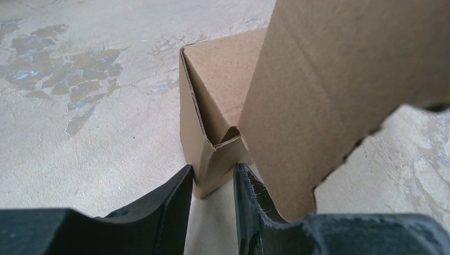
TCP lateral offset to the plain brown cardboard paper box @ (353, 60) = Right by 33 mm
